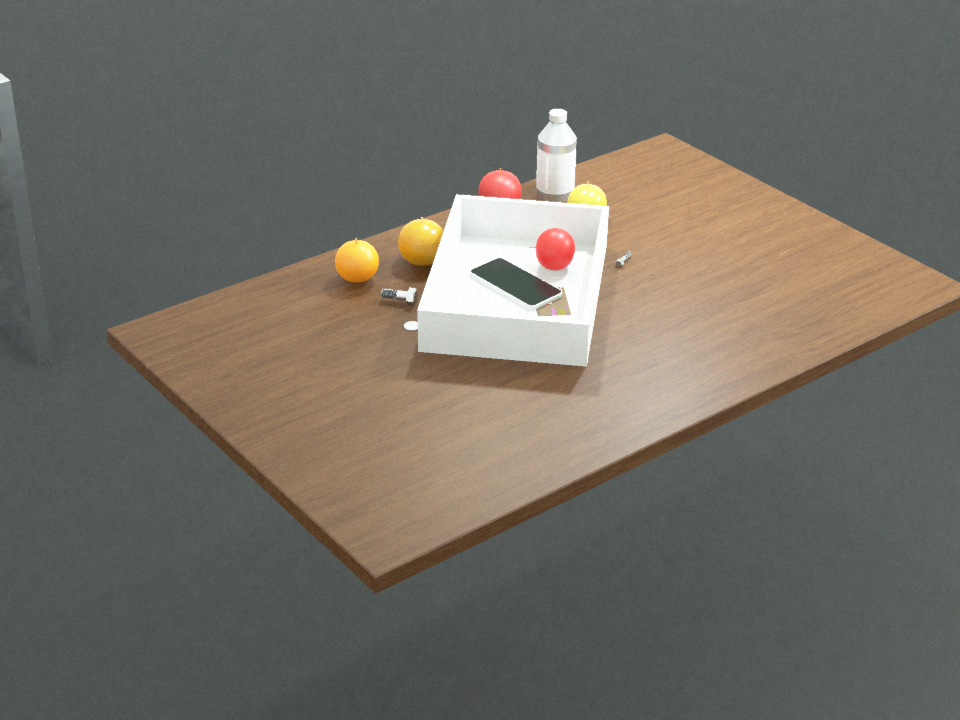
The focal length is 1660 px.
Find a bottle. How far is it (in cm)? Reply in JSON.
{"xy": [556, 159], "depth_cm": 292.5}
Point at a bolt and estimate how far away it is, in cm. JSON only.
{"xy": [401, 295], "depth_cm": 266.4}
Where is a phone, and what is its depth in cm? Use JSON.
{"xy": [515, 283], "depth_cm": 270.8}
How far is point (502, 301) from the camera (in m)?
2.678
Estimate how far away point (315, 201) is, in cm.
477.2
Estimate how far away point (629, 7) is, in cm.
605.4
